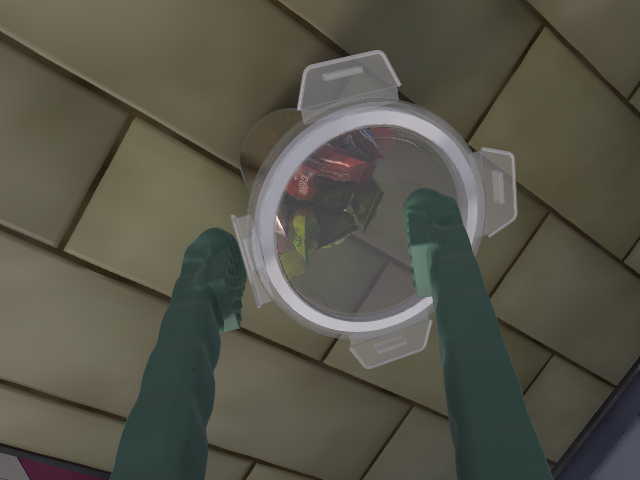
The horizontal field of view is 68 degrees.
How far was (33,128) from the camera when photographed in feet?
0.874

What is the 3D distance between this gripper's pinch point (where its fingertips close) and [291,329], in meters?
0.191

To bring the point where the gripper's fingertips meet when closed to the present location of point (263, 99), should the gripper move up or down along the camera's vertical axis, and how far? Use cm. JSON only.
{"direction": "up", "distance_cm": 8.8}

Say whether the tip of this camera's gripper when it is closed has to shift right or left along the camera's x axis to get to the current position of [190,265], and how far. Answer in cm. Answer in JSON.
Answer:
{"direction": "left", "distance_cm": 4.4}

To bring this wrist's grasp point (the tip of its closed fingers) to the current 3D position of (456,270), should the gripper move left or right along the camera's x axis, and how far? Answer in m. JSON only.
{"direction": "right", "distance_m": 0.033}

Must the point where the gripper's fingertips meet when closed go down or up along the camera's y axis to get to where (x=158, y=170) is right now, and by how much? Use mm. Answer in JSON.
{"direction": "up", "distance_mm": 44}

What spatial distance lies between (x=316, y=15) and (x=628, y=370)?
443 mm

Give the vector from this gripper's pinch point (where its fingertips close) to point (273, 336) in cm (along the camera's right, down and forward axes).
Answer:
(-3.5, 7.1, 17.5)

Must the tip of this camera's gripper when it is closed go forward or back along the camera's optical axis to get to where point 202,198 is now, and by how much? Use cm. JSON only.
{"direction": "forward", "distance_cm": 13.0}

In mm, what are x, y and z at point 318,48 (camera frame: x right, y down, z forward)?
(-1, -119, 292)

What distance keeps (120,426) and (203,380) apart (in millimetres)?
281

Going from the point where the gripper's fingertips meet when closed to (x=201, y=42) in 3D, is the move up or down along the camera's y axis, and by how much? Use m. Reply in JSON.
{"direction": "up", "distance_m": 0.116}

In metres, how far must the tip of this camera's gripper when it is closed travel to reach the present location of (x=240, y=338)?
0.192

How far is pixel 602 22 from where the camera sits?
33.7cm

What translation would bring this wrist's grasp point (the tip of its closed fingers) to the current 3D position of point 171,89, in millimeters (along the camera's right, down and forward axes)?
(-89, -90, 105)

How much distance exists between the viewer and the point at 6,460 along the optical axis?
1.137 metres

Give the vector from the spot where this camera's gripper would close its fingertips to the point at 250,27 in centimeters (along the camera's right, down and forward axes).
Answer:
(-4.2, -12.6, 10.5)

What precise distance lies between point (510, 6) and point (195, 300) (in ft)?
0.984

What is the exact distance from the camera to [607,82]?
354 mm

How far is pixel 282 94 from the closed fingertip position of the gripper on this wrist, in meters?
0.155
